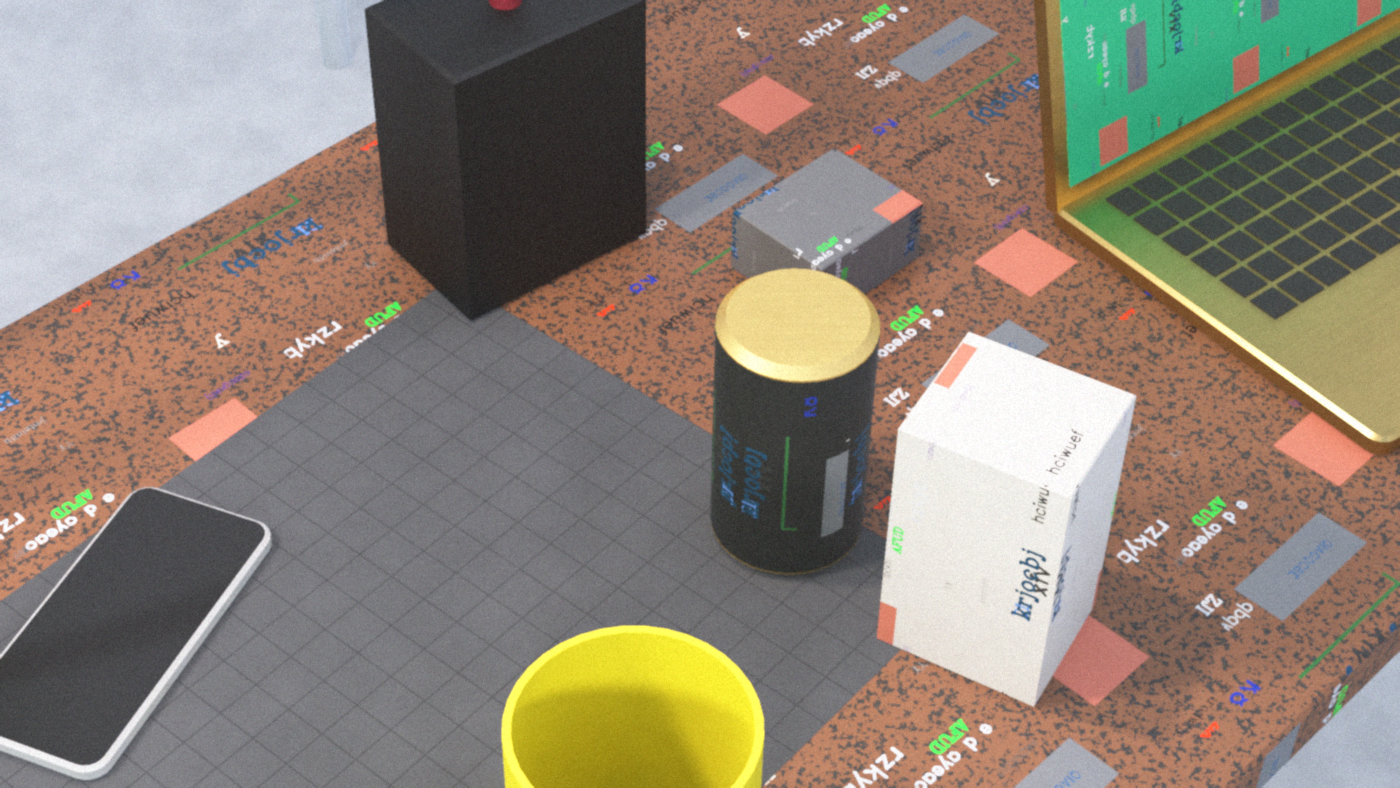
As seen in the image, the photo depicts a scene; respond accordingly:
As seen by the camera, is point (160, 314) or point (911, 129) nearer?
point (160, 314)

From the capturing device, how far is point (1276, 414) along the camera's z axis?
1090 mm

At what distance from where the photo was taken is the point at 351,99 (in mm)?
2244

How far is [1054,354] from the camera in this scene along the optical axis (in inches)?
43.97

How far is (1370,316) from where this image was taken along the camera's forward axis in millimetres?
1121

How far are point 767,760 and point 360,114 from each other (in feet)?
4.555

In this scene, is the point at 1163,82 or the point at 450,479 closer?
the point at 450,479

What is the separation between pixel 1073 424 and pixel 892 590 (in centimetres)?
11.1

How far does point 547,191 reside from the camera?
43.59 inches

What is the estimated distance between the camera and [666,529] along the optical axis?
1.033 meters

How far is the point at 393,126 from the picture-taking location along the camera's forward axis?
1.098 metres

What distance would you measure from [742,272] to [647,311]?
0.053m

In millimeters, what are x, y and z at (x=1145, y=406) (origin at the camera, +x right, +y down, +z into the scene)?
(204, 6, 1093)

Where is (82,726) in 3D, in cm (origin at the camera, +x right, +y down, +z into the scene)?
(-24.4, 13.1, 94.2)

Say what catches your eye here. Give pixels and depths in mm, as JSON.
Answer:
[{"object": "can", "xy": [792, 419], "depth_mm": 946}, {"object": "phone", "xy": [122, 629], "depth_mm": 978}]

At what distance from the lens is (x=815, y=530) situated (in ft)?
3.260

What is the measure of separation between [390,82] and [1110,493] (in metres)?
0.377
